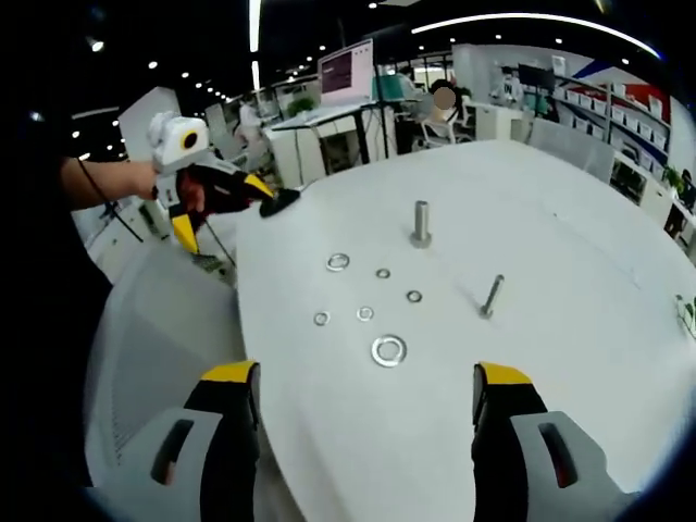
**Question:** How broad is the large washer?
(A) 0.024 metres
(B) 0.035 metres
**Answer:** B

